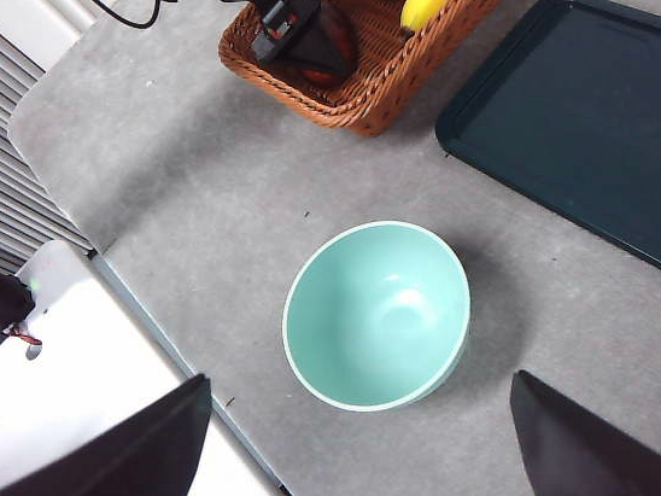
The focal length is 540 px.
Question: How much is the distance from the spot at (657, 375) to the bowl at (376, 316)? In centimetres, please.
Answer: approximately 16.9 cm

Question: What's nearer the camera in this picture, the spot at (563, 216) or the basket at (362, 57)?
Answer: the spot at (563, 216)

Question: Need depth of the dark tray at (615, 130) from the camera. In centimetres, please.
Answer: approximately 36.1 cm

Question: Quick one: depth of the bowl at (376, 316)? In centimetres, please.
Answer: approximately 36.7 cm

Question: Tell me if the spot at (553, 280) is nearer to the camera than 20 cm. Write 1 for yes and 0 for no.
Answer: 0

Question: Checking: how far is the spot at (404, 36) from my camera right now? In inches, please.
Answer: approximately 17.7 in

